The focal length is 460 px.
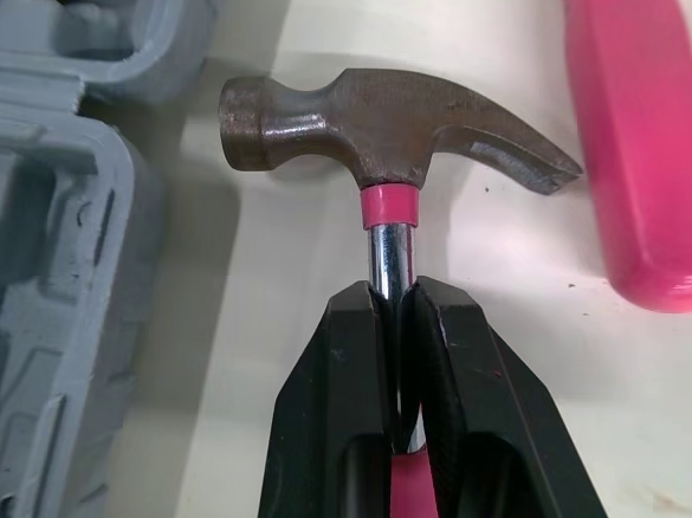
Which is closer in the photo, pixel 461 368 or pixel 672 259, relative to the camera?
pixel 461 368

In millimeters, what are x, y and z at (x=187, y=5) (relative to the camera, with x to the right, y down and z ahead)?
(-34, -55, 100)

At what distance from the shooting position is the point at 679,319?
106 mm

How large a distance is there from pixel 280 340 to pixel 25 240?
6.5 centimetres

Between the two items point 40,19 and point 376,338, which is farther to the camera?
point 40,19

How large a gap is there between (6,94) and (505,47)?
117 millimetres

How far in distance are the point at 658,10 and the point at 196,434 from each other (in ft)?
0.458

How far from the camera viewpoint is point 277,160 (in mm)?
103

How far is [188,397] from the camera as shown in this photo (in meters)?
0.110

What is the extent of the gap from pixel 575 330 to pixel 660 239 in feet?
0.094

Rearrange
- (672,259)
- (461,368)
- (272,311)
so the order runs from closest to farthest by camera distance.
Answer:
1. (461,368)
2. (672,259)
3. (272,311)

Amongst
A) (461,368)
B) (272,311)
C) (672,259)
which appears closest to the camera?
(461,368)

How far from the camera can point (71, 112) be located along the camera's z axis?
3.75 inches

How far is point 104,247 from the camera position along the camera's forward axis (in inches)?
3.56

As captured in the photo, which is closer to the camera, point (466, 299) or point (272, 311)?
point (466, 299)

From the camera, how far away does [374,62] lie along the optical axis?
121mm

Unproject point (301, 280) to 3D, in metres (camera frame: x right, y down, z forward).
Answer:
(-0.011, 0.005, 0.114)

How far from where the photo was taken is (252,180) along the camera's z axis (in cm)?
11.8

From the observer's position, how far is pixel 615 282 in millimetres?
99

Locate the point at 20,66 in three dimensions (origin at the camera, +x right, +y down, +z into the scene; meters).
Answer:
(-0.069, -0.041, 0.098)

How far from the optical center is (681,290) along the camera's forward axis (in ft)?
0.296

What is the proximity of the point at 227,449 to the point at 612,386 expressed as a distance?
90 mm

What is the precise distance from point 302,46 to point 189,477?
110mm
